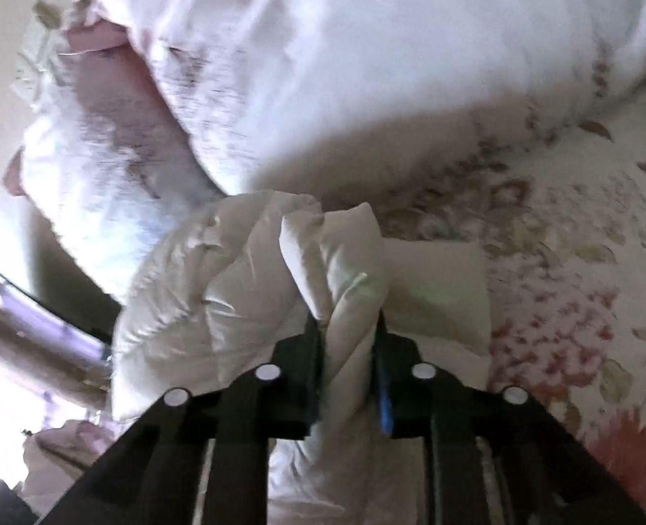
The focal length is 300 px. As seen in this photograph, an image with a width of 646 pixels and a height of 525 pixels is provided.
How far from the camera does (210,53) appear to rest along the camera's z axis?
174 mm

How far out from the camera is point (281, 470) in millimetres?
86

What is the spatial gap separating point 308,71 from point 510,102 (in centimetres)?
12.2

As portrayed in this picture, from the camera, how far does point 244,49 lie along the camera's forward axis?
0.159 metres

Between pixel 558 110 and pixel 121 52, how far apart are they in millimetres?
383

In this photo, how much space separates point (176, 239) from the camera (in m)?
0.167

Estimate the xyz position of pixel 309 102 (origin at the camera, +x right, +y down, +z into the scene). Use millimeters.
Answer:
(-10, -96, 166)

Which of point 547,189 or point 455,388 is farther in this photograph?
point 547,189

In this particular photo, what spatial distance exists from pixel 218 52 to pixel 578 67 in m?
0.239

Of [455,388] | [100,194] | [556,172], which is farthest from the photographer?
[100,194]

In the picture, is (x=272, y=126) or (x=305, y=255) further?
(x=272, y=126)

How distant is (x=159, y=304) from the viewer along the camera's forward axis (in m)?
0.144

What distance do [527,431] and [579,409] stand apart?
3.65 inches

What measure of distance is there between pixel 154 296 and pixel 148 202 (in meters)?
0.178

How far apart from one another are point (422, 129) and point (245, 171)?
135 mm

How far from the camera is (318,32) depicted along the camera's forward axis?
13.6 centimetres

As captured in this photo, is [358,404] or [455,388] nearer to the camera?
[455,388]

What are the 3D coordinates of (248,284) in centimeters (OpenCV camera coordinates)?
(-3.3, 1.0, 13.1)

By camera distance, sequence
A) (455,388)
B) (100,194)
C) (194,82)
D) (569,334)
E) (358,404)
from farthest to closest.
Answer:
(100,194), (194,82), (569,334), (358,404), (455,388)

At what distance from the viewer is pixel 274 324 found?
4.98 inches

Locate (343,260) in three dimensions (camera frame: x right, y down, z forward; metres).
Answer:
(0.007, -0.001, 0.106)

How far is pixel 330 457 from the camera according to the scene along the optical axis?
83 mm

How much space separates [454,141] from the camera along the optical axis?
0.164 metres
